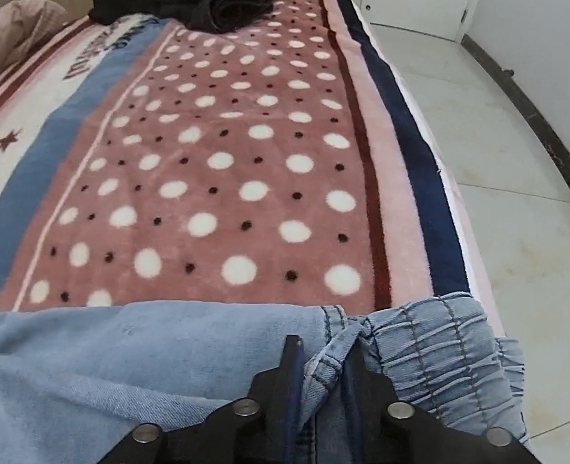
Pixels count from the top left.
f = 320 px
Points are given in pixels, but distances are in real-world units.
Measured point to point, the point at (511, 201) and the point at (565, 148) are 559 millimeters apart.
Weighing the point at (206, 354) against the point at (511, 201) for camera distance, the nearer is the point at (206, 354).
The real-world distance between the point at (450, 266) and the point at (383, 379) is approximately 127 millimeters.
